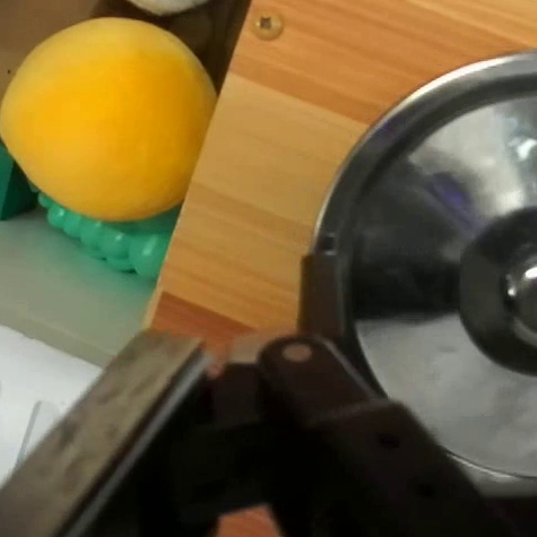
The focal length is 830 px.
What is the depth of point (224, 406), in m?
0.11
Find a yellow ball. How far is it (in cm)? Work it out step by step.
Location: (107, 104)
Endpoints: (73, 209), (136, 20)
Span in the image = sqrt((136 - 73)**2 + (209 - 20)**2) = 199 px
Actual span ~ 6.2 cm
Depth = focal length * actual span / span in the image = 830 * 6.2 / 199 = 25.9 cm
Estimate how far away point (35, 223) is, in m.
0.33
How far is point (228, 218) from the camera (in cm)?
22.0
